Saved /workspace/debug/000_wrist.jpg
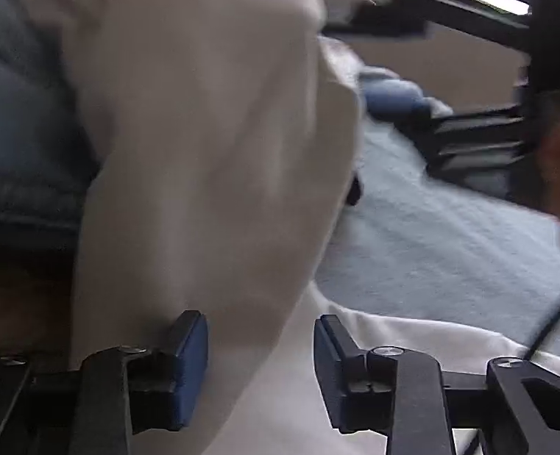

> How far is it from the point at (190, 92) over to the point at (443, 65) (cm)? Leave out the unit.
124.3
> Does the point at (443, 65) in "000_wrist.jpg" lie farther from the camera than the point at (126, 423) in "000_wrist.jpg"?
Yes
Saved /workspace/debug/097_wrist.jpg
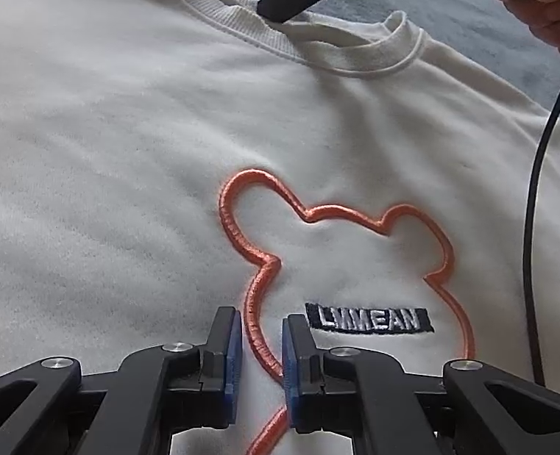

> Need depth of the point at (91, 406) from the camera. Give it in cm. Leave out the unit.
8.9
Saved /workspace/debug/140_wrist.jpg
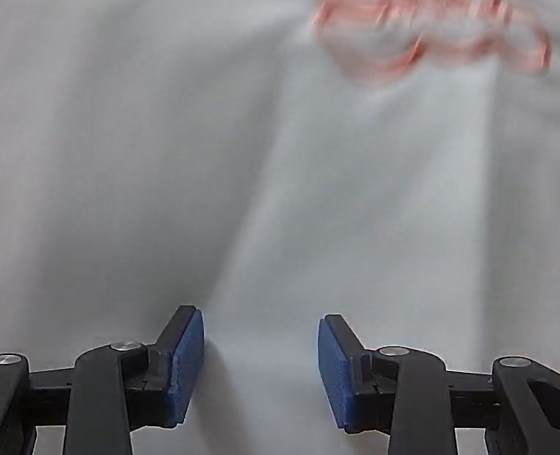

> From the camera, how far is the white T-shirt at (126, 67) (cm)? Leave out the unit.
18.2
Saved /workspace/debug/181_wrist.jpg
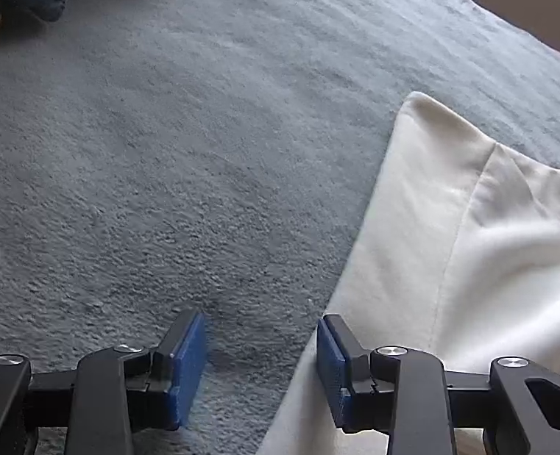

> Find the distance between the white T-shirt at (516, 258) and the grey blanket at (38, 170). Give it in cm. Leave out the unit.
20.7
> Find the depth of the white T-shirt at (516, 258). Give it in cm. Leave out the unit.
24.1
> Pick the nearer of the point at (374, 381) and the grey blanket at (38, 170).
point at (374, 381)
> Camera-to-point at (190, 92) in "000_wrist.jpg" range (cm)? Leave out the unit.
14.5
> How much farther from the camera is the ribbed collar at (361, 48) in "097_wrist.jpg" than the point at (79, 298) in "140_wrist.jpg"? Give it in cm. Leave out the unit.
16.2
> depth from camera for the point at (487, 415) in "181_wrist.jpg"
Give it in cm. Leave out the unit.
9.6
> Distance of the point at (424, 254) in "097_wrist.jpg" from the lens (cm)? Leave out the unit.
21.8
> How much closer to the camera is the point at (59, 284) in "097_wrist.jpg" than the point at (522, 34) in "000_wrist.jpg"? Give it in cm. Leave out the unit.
4.0
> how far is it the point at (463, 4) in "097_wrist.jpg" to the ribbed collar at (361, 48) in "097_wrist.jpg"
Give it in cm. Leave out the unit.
28.7
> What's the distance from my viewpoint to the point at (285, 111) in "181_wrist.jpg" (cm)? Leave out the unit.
26.5
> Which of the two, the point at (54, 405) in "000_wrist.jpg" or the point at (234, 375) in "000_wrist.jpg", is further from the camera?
point at (234, 375) in "000_wrist.jpg"
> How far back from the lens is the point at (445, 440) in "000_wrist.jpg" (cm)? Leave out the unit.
7.5
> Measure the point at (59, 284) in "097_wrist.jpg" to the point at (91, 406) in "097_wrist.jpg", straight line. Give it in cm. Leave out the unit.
5.5
